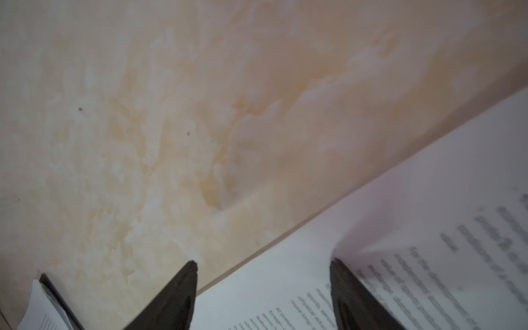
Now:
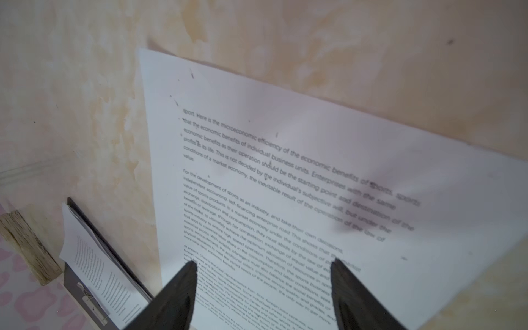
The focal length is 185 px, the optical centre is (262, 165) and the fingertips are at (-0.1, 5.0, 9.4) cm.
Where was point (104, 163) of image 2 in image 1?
[94, 259]
